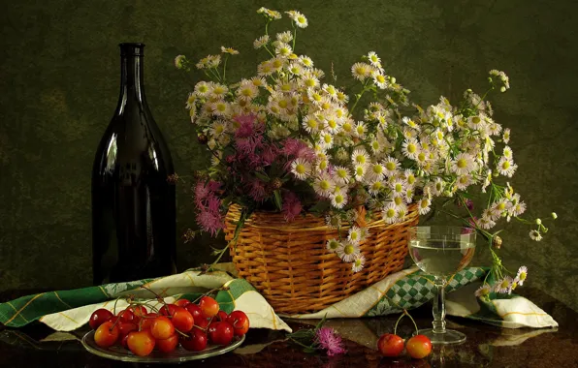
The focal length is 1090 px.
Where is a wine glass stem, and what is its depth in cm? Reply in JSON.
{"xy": [439, 306], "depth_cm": 116.2}
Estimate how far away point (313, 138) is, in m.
1.131
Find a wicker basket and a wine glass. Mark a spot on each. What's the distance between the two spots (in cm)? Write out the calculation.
Wicker basket: at (308, 259), depth ≈ 118.1 cm
Wine glass: at (441, 265), depth ≈ 112.3 cm
Offset in the image plane ≈ 13.6 cm
Depth offset = 118.1 - 112.3 = 5.8 cm
Total distance = √(offset in the image plane² + depth offset²) = √(13.6² + 5.8²) = 14.8 cm
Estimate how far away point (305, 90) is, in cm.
115.6
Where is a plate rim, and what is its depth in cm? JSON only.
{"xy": [156, 359], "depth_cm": 101.7}
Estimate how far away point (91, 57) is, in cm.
141.0
